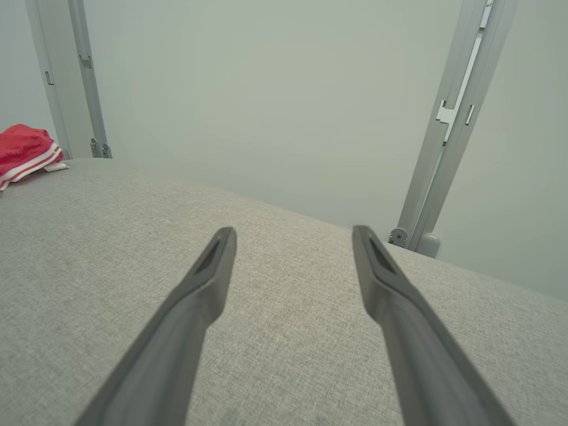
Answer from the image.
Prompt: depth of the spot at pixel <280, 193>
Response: 29.1 in.

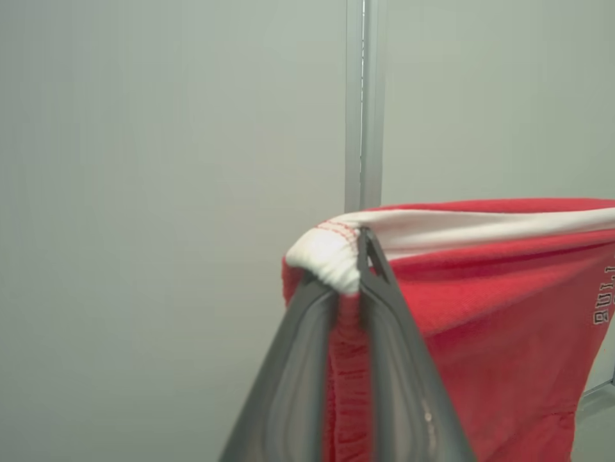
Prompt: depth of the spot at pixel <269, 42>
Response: 17.4 in.

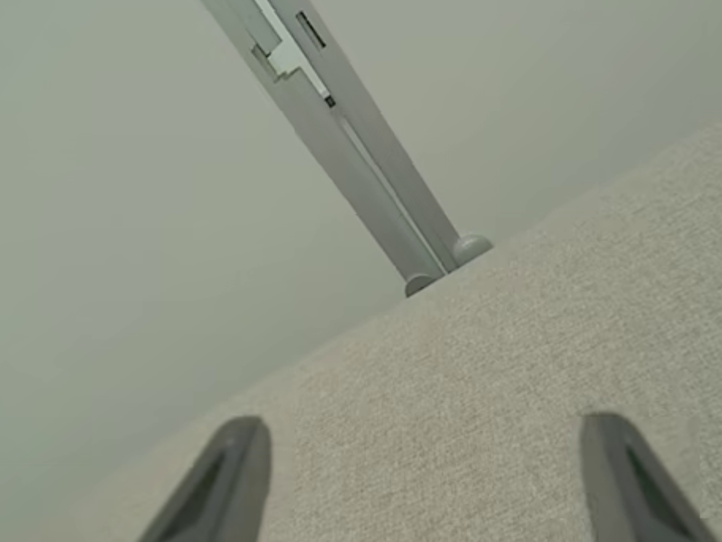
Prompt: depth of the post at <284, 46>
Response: 28.6 in.

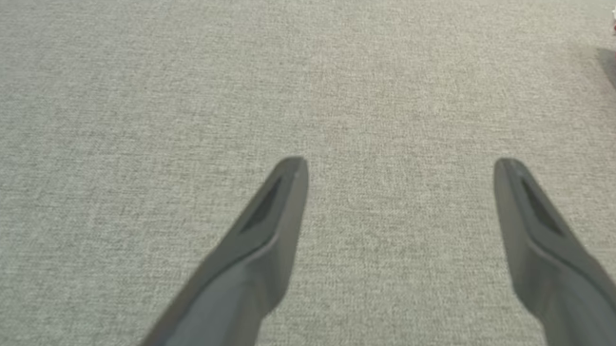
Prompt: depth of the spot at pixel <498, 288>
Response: 6.7 in.

